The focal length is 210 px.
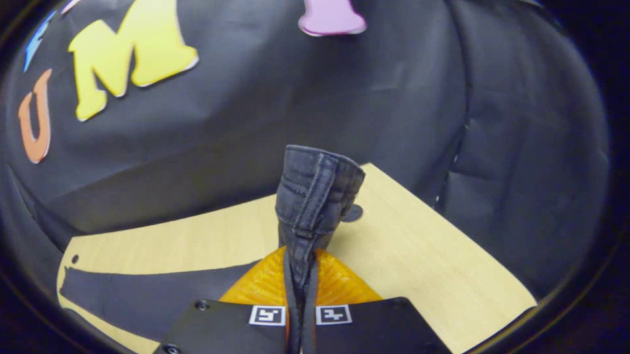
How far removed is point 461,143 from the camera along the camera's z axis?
0.618 m

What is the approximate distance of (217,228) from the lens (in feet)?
1.248

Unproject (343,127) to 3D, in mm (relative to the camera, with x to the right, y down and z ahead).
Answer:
(69, -133, 482)

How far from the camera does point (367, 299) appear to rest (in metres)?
0.082

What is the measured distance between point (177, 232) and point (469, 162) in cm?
94.5

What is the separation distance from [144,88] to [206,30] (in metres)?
0.183

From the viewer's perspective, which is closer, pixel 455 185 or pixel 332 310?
pixel 332 310

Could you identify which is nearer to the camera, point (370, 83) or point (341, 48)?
point (341, 48)

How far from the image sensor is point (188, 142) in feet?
1.196

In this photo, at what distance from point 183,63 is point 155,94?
0.090m

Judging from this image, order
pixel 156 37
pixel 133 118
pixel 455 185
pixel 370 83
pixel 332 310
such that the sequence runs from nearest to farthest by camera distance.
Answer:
pixel 332 310 → pixel 156 37 → pixel 133 118 → pixel 370 83 → pixel 455 185

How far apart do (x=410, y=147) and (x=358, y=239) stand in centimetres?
41.3

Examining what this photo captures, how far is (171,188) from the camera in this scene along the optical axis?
0.398m

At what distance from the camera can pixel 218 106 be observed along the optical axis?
1.142 feet

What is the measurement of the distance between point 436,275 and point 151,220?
24.61 inches

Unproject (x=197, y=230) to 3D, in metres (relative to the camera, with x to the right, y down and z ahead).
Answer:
(-0.247, 0.134, 0.379)

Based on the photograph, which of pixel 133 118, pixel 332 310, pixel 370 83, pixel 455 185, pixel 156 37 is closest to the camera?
pixel 332 310

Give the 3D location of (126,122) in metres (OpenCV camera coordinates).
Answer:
(-0.400, -0.125, 0.291)

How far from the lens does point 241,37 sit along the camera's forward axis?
0.290 meters

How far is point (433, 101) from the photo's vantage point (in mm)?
508

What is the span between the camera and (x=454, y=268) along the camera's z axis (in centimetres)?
21.1

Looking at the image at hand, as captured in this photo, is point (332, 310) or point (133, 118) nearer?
point (332, 310)

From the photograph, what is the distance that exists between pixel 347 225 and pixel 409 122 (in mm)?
393
